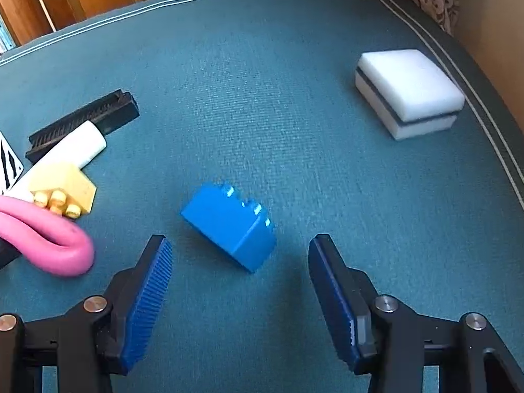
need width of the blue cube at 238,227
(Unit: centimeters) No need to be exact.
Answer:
approximately 2 cm
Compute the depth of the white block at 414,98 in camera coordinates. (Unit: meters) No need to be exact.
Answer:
approximately 0.15 m
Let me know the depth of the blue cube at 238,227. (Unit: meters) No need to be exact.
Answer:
approximately 0.12 m
